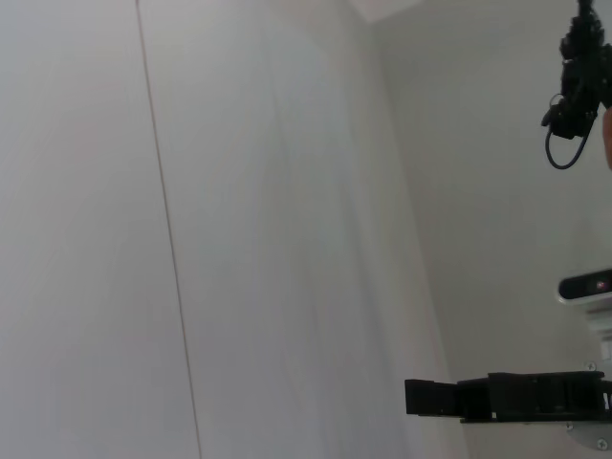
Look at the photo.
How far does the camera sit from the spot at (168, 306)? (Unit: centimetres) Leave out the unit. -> 68.5
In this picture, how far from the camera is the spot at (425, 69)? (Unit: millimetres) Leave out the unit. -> 1781
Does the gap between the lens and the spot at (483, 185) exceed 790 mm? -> yes
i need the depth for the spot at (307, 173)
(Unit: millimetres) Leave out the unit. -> 1118
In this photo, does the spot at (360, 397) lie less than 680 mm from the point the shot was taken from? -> no
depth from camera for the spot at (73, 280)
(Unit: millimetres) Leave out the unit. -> 574
